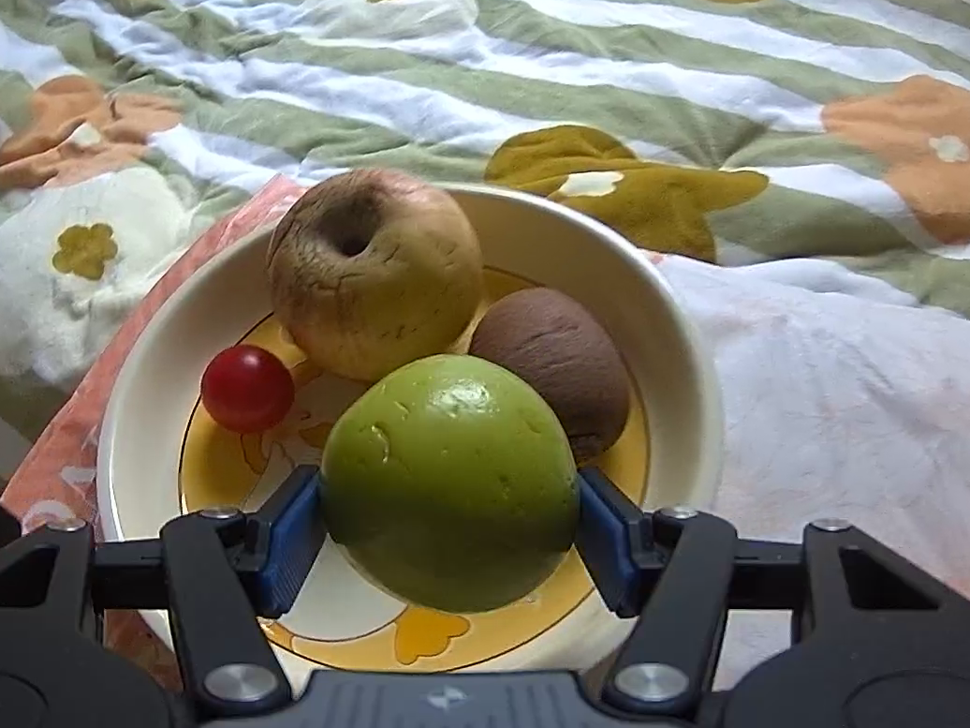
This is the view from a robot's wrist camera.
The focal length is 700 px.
Which should a helper touch first if told to work through the objects from right to left in this photo, the brown kiwi at pixel (557, 366) or the small red tomato at pixel (248, 388)?
the brown kiwi
Rebuilding this photo as paper cutout layers, should the green apple at pixel (449, 479) be placed in front of the brown kiwi at pixel (557, 366)?
yes
If the true camera distance of the small red tomato at pixel (248, 388) were mistakenly recorded as the distance of the green apple at pixel (449, 479), would the recorded value for the green apple at pixel (449, 479) be too low or too high?
too high
Looking at this photo, which side of the brown kiwi at pixel (557, 366) holds the wrinkled tan apple at pixel (379, 282), right or left?
left
